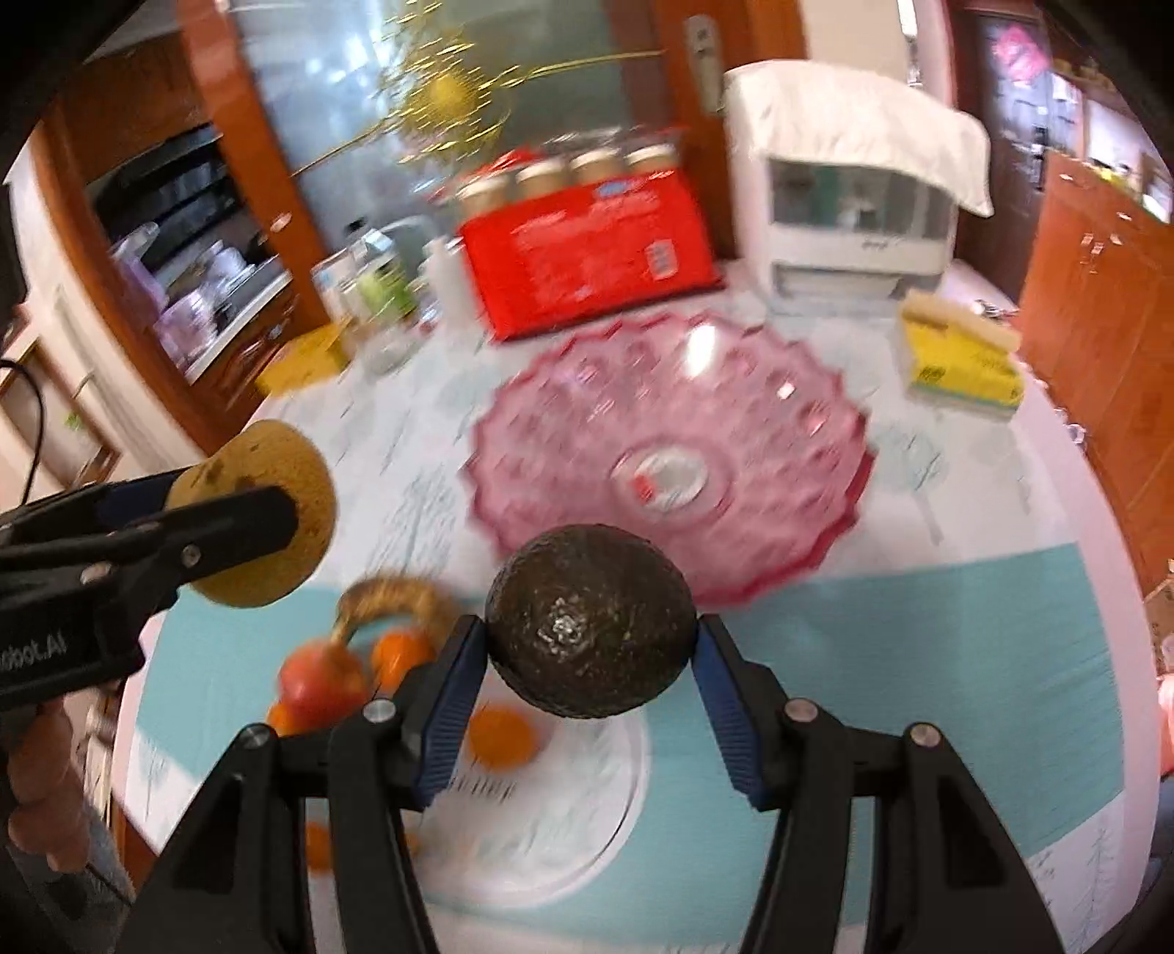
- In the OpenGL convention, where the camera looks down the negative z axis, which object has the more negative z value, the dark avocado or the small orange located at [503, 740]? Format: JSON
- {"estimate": "the small orange"}
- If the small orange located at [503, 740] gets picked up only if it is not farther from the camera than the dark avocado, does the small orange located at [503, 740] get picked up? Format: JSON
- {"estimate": "no"}
